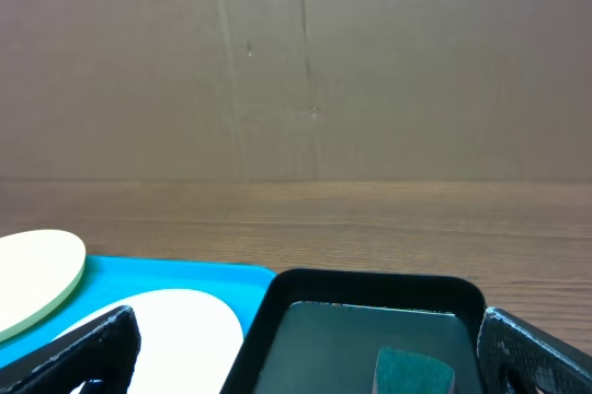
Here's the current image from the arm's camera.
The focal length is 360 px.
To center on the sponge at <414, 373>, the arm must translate right.
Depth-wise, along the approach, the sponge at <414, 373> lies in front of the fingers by 0.104 meters.
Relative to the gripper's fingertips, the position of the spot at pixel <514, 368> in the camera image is lower.
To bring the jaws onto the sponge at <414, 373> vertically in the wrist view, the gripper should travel 0.147 meters down.
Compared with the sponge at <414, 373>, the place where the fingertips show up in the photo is higher.
